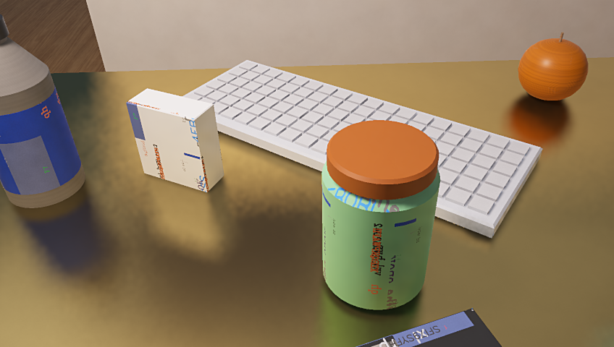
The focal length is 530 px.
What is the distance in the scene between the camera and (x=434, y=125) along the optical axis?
520 millimetres

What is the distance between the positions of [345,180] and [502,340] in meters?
0.151

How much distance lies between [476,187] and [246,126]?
0.228 m

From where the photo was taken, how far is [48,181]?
451mm

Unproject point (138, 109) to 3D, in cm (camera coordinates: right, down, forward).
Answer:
(-14.2, -5.4, 44.9)

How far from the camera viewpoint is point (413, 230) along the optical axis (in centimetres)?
31.9

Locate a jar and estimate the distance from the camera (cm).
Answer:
(378, 212), 30.6 cm

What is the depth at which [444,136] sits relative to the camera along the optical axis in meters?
0.503

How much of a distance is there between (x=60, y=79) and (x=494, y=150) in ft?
1.689

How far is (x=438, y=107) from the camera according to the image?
581 millimetres

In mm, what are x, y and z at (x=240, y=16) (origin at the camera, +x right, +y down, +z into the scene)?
(-106, -251, 848)

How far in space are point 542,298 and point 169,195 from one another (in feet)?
1.018

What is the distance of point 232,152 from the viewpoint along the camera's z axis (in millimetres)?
521

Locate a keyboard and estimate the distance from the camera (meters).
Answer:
(324,109), 0.550 meters

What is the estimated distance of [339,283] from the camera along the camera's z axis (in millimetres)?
358

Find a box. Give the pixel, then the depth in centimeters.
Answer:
(177, 139), 44.9 centimeters

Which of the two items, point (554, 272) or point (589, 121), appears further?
point (589, 121)

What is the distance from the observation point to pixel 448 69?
65.5cm

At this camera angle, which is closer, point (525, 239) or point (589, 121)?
point (525, 239)

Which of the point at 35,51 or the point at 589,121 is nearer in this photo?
the point at 589,121
